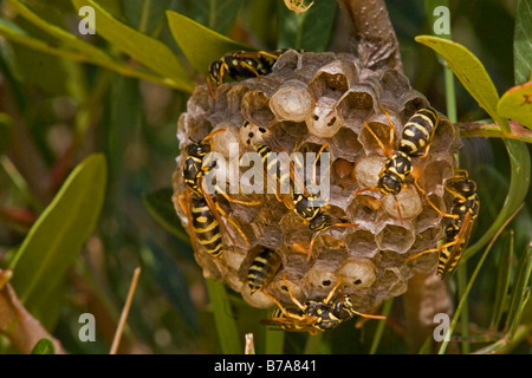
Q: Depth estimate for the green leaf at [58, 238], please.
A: approx. 6.1 inches
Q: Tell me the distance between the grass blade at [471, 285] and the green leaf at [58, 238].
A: approx. 2.3 inches
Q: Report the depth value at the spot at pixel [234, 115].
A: approx. 5.5 inches
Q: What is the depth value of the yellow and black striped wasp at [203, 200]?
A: approx. 5.5 inches
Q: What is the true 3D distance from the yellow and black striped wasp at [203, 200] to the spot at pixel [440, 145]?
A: approx. 1.2 inches
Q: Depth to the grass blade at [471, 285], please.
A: approx. 5.2 inches
